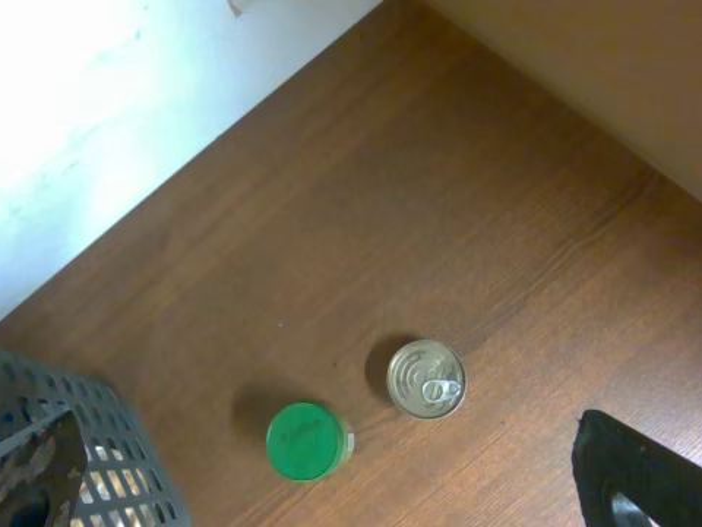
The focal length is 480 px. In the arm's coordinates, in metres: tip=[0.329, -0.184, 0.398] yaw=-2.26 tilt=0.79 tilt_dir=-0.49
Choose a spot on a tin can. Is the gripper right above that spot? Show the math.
Tin can: at (426, 382)
Going straight down, the gripper lands at: (415, 430)
Gap right in the image ≈ 0.013 m
Gap up in the image ≈ 0.043 m
Image right, in the arm's axes = (cos(yaw), sin(yaw)) = (cos(-2.26), sin(-2.26)) = (-0.636, -0.772)
Image up, in the arm's axes = (-sin(yaw), cos(yaw)) = (0.772, -0.636)
Move = gap right × image right + gap up × image up = 0.013 × (-0.636, -0.772) + 0.043 × (0.772, -0.636) = (0.025, -0.037) m
Goal = tip + move = (0.329, -0.184) + (0.025, -0.037) = (0.354, -0.221) m
Distance to move = √(0.025² + (-0.037)²) = 0.045 m
Lined up (within 0.02 m)? 0.045 ≥ 0.02, so no
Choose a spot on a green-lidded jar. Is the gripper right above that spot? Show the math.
Green-lidded jar: at (309, 441)
Going straight down, the gripper lands at: (415, 430)
Gap right in the image ≈ -0.088 m
Gap up in the image ≈ -0.009 m
Image right, in the arm's axes = (cos(yaw), sin(yaw)) = (cos(-2.26), sin(-2.26)) = (-0.636, -0.772)
Image up, in the arm's axes = (-sin(yaw), cos(yaw)) = (0.772, -0.636)
Move = gap right × image right + gap up × image up = -0.088 × (-0.636, -0.772) + (-0.009) × (0.772, -0.636) = (0.049, 0.074) m
Goal = tip + move = (0.329, -0.184) + (0.049, 0.074) = (0.378, -0.110) m
Distance to move = √(0.049² + 0.074²) = 0.089 m
Lined up (within 0.02 m)? 0.089 ≥ 0.02, so no
